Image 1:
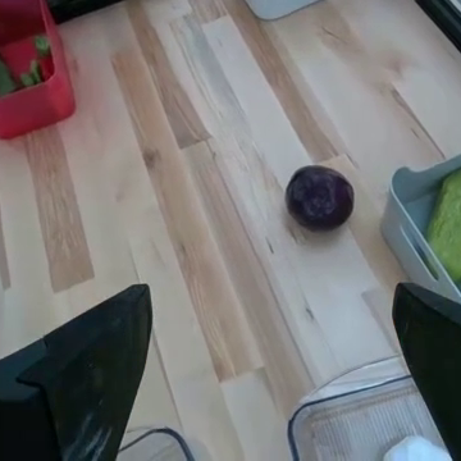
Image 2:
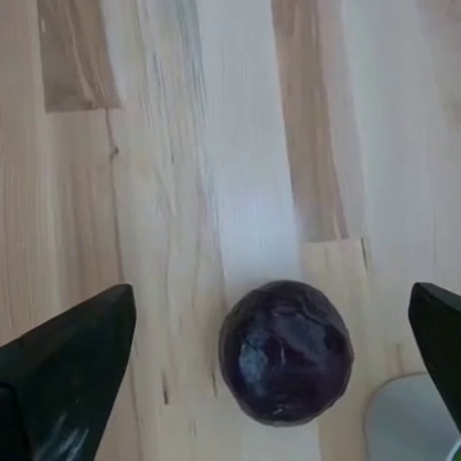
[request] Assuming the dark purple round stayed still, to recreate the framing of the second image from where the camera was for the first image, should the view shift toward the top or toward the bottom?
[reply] toward the top
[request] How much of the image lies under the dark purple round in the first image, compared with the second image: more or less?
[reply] more
